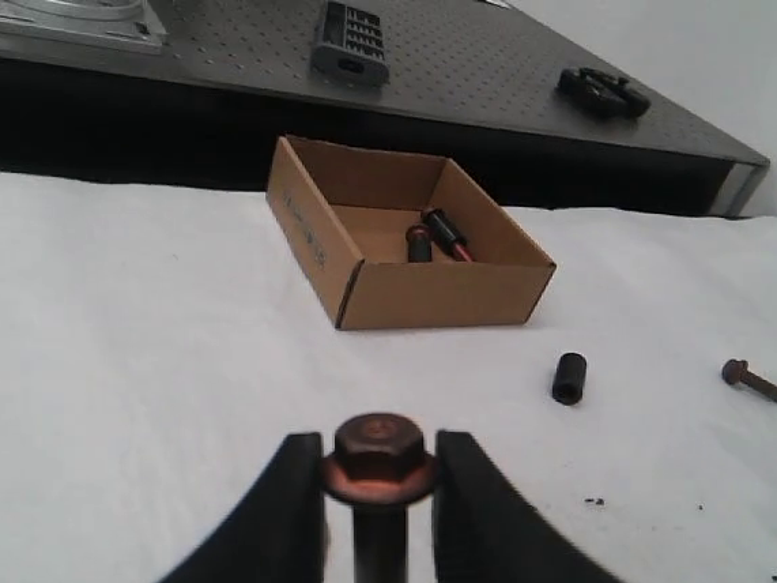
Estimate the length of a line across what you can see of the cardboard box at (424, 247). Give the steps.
Real span ≈ 18.3 cm
Edges: (282, 228), (553, 265)
Span in the image = √((553 − 282)² + (265 − 228)²) = 274 px
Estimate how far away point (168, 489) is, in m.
0.278
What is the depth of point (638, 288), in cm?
56.9
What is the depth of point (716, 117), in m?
0.919
